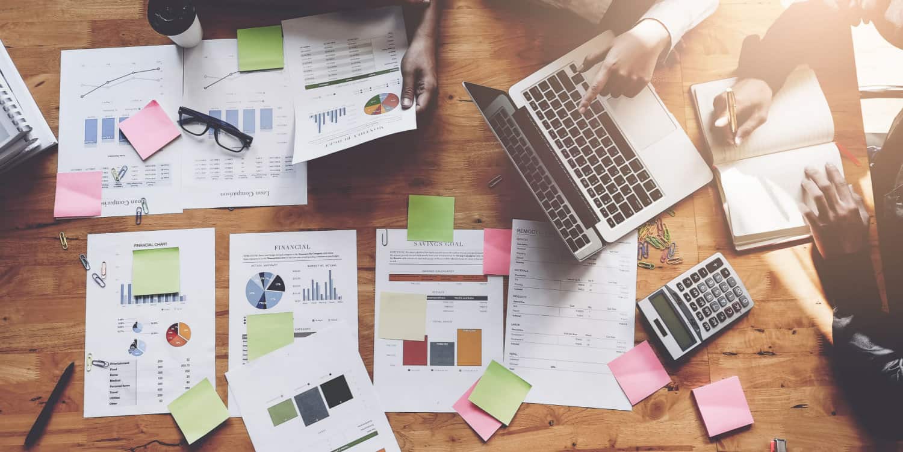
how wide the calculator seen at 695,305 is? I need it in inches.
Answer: 4.2 inches
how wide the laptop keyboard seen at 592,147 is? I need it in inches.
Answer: 3.7 inches
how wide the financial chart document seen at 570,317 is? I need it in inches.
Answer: 8.0 inches
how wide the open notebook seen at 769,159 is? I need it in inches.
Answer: 8.5 inches
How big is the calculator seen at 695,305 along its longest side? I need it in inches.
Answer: 6.3 inches
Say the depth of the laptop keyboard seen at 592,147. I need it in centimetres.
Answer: 96.5 centimetres
